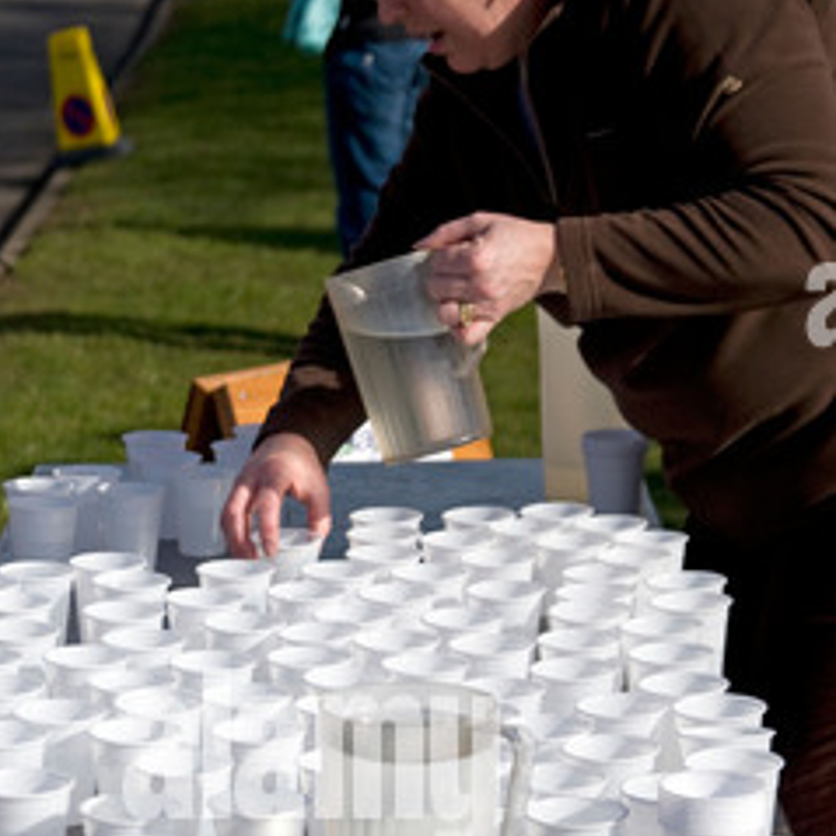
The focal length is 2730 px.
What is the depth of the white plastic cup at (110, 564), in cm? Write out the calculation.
Endpoints: (74, 604), (143, 557)
True size ≈ 10.9 cm
Size in the image = √((143 − 74)² + (604 − 557)²) = 83 px
Depth = focal length × true size / size in the image = 2730 × 10.9 / 83 = 358.5 cm
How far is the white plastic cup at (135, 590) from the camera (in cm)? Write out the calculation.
Endpoints: (92, 582), (168, 593)
True size ≈ 9.8 cm
Size in the image = √((168 − 92)² + (593 − 582)²) = 77 px
Depth = focal length × true size / size in the image = 2730 × 9.8 / 77 = 347.5 cm
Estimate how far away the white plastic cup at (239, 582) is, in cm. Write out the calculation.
Endpoints: (195, 569), (270, 587)
True size ≈ 9.8 cm
Size in the image = √((270 − 195)² + (587 − 569)²) = 77 px
Depth = focal length × true size / size in the image = 2730 × 9.8 / 77 = 347.5 cm
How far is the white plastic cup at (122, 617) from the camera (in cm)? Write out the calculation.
Endpoints: (80, 623), (164, 614)
True size ≈ 10.3 cm
Size in the image = √((164 − 80)² + (623 − 614)²) = 84 px
Depth = focal length × true size / size in the image = 2730 × 10.3 / 84 = 334.8 cm
